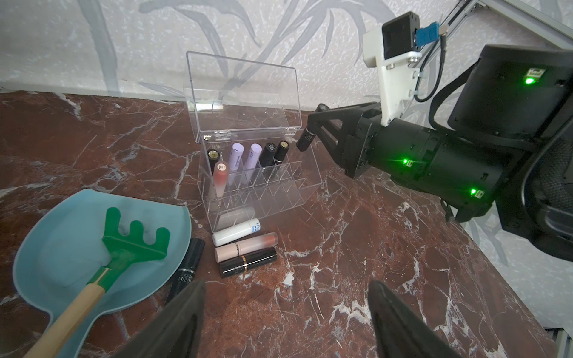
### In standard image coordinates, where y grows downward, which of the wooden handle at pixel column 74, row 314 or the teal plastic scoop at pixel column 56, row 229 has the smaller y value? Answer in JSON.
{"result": "the teal plastic scoop"}

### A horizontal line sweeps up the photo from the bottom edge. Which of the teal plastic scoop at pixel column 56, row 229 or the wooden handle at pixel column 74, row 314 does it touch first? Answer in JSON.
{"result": "the wooden handle"}

